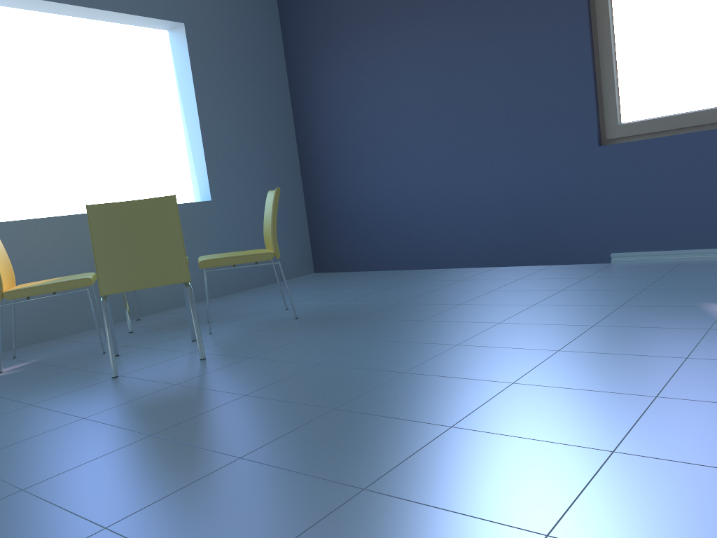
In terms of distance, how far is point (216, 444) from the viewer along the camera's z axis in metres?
1.63

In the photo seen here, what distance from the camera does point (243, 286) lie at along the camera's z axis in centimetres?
477

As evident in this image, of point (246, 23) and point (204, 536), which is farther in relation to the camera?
point (246, 23)

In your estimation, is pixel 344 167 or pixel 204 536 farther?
pixel 344 167

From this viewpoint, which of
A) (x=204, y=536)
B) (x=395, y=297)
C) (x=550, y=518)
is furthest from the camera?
(x=395, y=297)

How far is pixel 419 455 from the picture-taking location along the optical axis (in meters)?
1.40

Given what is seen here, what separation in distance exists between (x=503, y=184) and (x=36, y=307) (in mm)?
2995

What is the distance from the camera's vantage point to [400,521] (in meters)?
1.13

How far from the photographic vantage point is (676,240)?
140 inches

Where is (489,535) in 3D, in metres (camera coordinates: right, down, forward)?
(0.22, 0.45, 1.05)

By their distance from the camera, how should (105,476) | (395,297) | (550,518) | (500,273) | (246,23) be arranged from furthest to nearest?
(246,23) → (500,273) → (395,297) → (105,476) → (550,518)

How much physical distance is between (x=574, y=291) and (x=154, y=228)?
200cm

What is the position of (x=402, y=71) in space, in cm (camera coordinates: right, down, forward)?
(32, -143, 450)

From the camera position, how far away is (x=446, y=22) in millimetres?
4218

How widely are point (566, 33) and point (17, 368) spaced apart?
353 cm

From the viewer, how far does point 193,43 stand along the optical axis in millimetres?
4479

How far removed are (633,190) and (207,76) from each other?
3.03 metres

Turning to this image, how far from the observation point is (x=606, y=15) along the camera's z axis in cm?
363

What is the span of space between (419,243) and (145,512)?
140 inches

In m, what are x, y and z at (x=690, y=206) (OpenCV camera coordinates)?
(1.86, -0.35, 3.48)

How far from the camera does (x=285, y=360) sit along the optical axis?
2430mm

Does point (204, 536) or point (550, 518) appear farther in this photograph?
point (204, 536)

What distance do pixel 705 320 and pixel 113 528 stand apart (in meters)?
2.02
